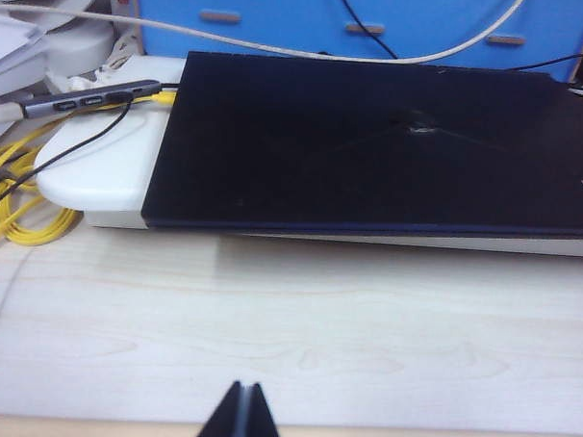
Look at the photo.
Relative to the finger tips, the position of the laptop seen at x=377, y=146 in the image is higher.
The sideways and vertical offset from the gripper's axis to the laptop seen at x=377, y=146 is 6.7 centimeters to the right and 2.4 centimeters down.
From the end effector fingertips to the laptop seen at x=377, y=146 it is 23.0 centimeters.
